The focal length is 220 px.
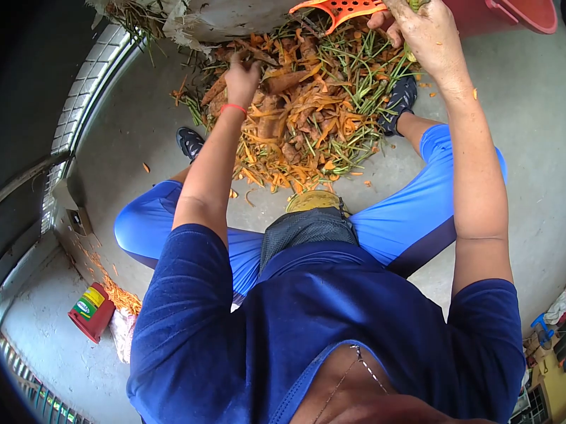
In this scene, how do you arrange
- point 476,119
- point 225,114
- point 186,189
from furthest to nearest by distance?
1. point 225,114
2. point 186,189
3. point 476,119

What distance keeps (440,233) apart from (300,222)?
25.7 centimetres

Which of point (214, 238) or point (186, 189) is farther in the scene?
point (186, 189)

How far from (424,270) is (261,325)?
43.71 inches

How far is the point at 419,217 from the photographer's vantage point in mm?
304

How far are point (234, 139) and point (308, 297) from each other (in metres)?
0.283

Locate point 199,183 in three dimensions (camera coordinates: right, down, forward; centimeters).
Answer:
(-12.3, -4.1, 30.0)

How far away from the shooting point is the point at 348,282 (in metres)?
0.237

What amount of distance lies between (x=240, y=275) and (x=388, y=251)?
28.8cm

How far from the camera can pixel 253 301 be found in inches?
8.51

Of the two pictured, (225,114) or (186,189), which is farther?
(225,114)

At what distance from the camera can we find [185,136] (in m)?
0.733

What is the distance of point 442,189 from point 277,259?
1.007 ft

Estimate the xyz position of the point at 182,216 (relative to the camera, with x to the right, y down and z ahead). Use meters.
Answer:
(-0.138, 0.006, 0.275)

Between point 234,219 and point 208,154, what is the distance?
61.4cm

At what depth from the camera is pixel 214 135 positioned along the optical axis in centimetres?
33.7

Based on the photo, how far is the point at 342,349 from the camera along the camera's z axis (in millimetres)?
166

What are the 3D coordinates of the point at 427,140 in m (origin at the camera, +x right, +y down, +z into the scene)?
(0.284, -0.146, 0.347)

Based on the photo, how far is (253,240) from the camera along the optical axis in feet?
1.556

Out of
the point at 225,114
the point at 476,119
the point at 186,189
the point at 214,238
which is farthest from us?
the point at 225,114

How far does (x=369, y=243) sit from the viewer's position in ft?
1.286

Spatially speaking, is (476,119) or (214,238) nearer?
(476,119)

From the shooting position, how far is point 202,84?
0.667m
